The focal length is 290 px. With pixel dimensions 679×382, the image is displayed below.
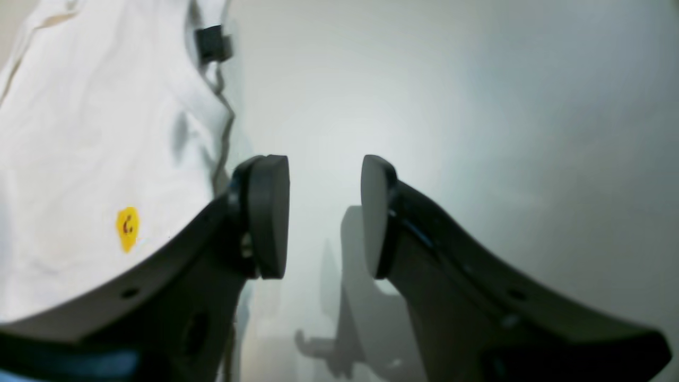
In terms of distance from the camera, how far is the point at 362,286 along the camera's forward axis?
18.7 centimetres

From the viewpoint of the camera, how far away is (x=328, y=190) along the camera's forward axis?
7.76 inches

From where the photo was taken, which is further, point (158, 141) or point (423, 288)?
point (158, 141)

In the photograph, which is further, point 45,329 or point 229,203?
point 229,203

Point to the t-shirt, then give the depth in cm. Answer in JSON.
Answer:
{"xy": [79, 132], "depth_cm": 26.5}

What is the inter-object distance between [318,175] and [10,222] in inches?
12.97

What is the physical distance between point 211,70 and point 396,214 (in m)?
0.213

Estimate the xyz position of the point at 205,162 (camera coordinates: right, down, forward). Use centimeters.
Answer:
(-10.1, -2.2, 21.8)

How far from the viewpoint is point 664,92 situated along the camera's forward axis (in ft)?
0.498

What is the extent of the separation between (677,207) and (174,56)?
0.337 metres

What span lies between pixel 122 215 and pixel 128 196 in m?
0.017

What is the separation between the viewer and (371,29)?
0.645 feet

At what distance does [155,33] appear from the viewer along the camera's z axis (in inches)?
9.70

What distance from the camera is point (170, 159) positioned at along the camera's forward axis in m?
0.228

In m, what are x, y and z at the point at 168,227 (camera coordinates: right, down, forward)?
(-0.134, 0.029, 0.227)

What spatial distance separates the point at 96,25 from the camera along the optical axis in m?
0.269

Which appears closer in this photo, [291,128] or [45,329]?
[45,329]

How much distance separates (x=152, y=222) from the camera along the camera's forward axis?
0.233 m
